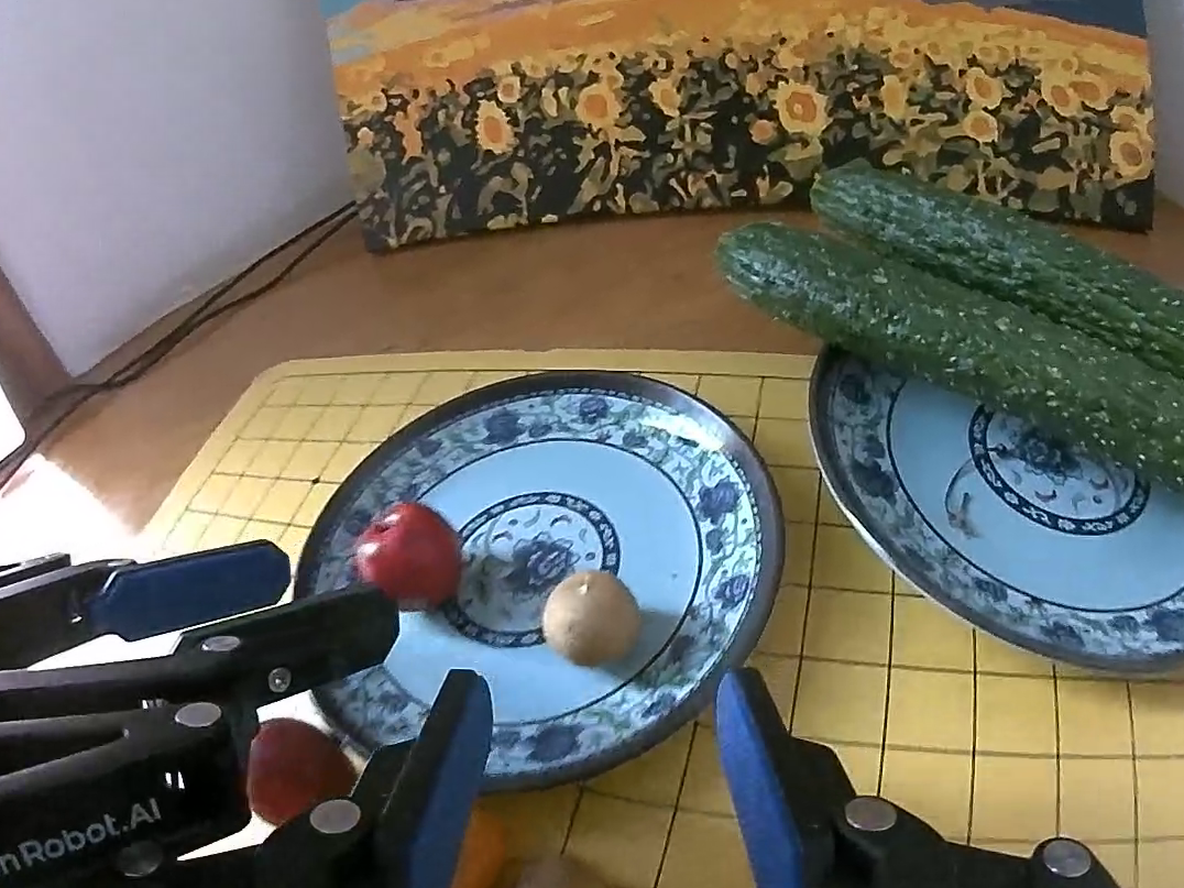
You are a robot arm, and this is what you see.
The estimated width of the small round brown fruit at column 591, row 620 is 2.3 centimetres.
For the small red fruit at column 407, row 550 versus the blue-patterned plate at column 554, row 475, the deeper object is the blue-patterned plate.
